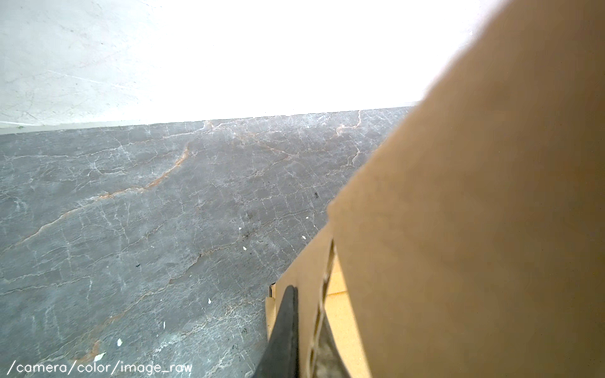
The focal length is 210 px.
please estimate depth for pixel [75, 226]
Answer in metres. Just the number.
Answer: 0.225
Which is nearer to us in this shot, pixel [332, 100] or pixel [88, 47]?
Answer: pixel [88, 47]
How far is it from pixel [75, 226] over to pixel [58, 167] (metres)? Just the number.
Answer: 0.088
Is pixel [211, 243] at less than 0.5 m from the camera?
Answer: Yes
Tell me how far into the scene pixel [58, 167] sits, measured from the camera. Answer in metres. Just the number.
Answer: 0.257
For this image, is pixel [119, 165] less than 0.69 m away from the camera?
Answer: Yes
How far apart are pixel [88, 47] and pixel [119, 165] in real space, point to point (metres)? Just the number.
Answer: 0.139
